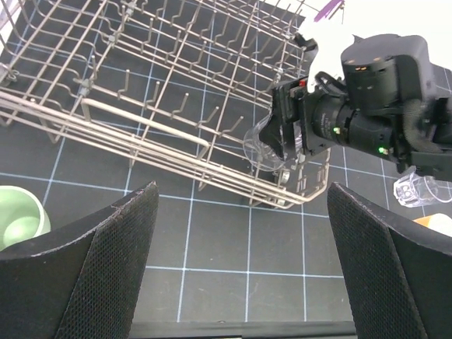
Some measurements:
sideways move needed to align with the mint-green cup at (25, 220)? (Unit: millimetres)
Probably 300 mm to the left.

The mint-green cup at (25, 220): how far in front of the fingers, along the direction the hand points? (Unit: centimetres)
Still 11.3 cm.

